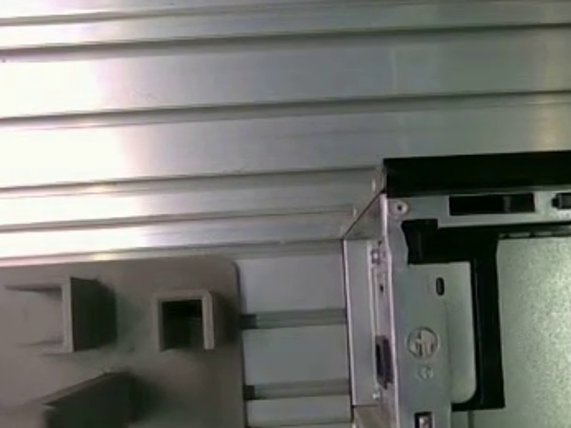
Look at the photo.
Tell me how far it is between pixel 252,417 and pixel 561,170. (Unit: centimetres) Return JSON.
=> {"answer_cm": 22.7}
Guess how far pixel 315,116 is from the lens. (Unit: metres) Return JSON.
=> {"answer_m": 0.381}
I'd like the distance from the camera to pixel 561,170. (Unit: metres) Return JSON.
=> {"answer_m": 0.202}
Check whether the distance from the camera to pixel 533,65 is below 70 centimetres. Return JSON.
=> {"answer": true}
